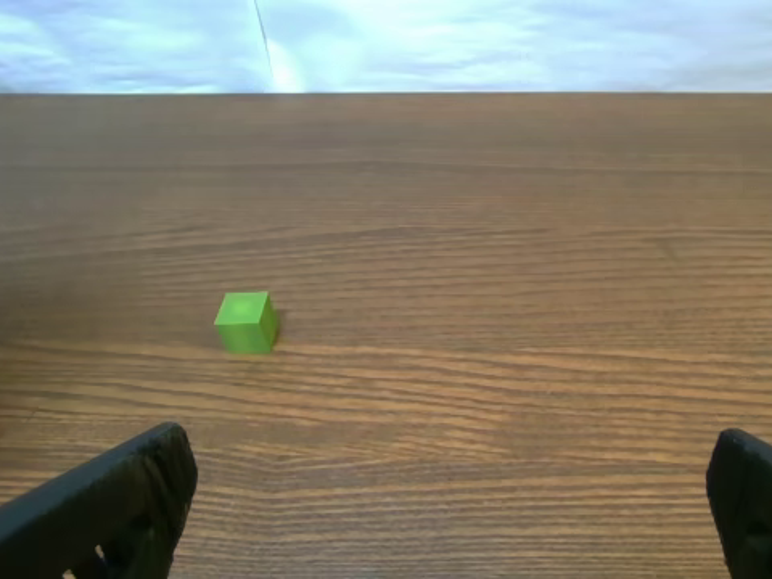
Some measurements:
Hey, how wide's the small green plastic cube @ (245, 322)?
35 millimetres

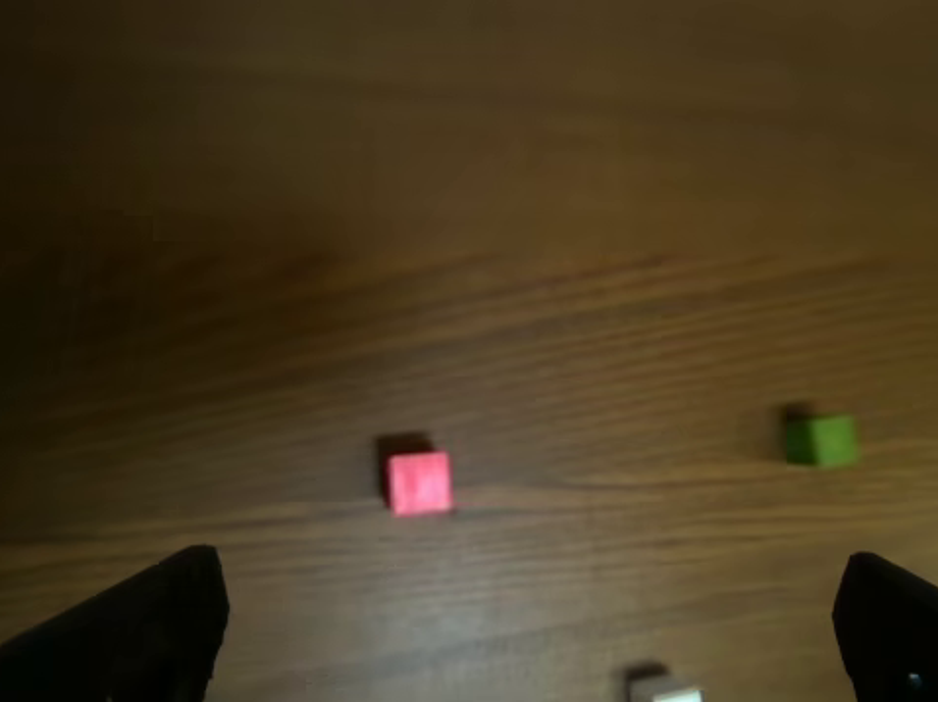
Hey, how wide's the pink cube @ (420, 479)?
27 millimetres

